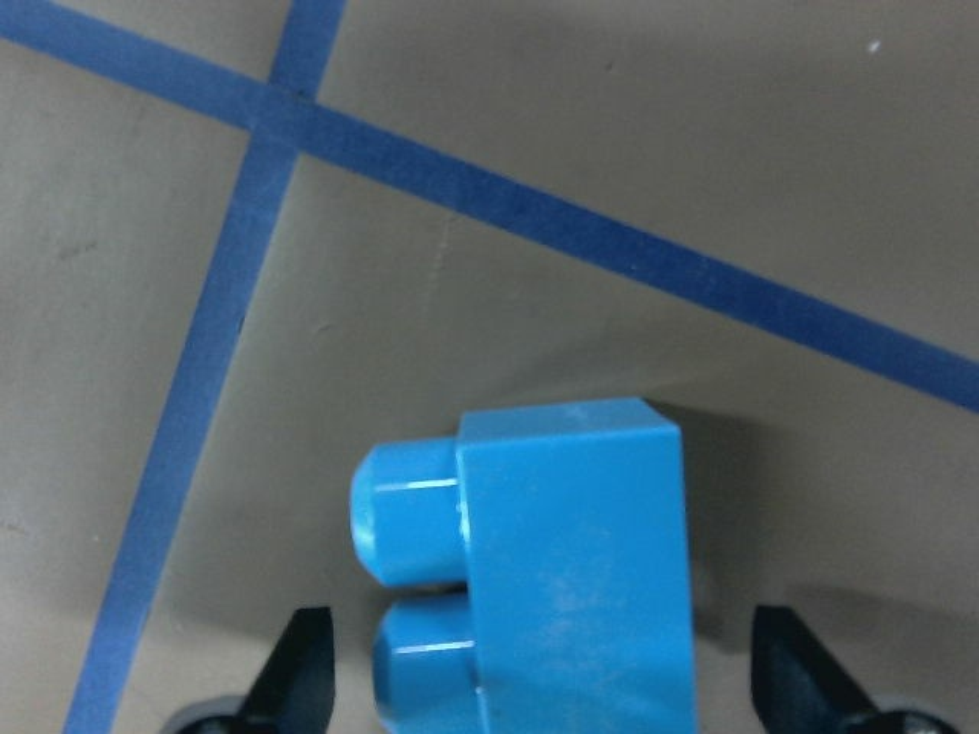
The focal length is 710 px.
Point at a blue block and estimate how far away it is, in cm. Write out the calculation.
Location: (548, 508)
Opposite edges: (381, 582), (687, 564)
Apparent size = sqrt((687 - 381)^2 + (582 - 564)^2) = 307 px
Real size: about 5.5 cm
Distance = focal length * real size / apparent size = 710 * 5.5 / 307 = 12.7 cm
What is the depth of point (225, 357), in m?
0.147
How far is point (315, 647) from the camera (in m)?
0.133
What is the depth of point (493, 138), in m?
0.143
